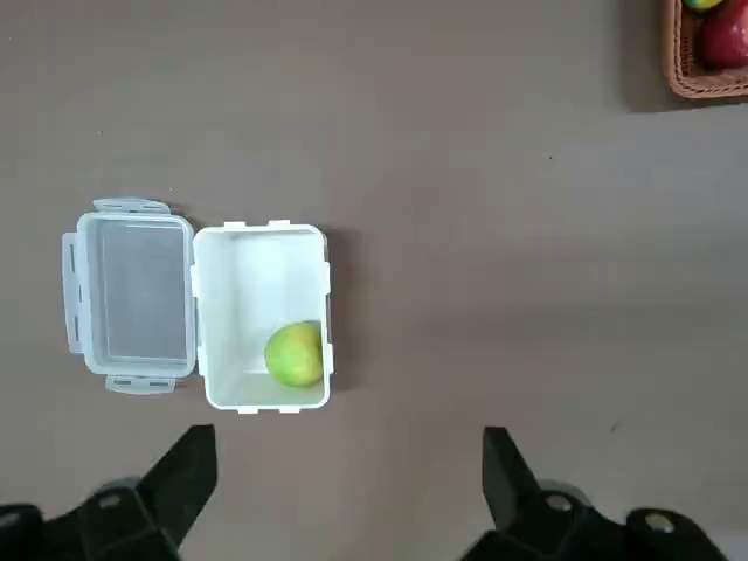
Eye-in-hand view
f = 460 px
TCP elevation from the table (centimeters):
47.0
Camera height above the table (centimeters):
61.7
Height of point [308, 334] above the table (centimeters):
4.9
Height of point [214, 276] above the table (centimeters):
5.9
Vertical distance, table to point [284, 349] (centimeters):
6.2
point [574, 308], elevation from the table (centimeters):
0.0
